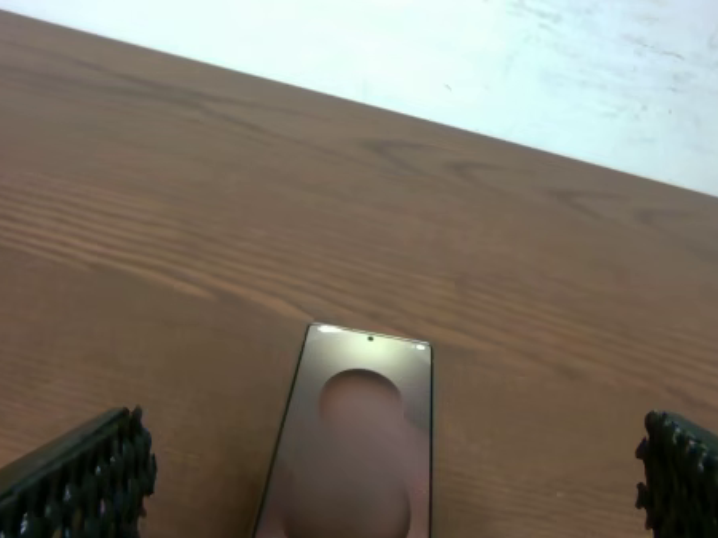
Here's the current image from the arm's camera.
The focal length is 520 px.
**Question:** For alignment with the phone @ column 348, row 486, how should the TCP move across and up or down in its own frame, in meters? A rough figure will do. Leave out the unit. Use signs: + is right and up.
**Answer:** (-0.03, -0.14)

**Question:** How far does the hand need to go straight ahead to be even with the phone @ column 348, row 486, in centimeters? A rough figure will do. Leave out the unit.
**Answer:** 10

